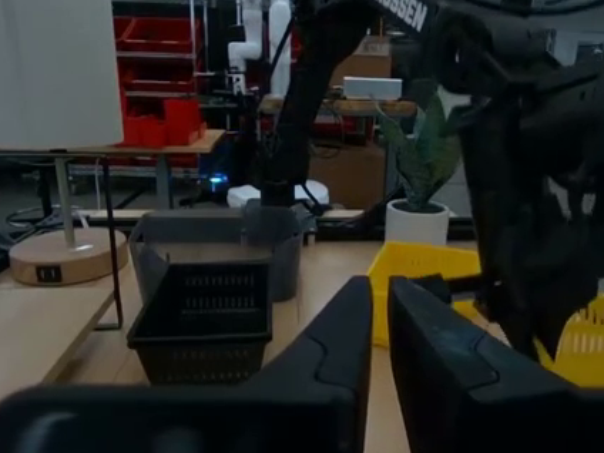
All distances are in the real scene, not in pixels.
Euclidean distance point column 589, row 211 to point column 107, row 53 - 56.0 cm
real distance point column 509, row 27 to point column 395, row 410 - 30.1 cm
point column 402, row 0 distance to camera - 37.1 cm
direct distance point column 402, row 0–point column 306, row 285 - 36.4 cm
point column 325, row 291 observed depth - 59.1 cm
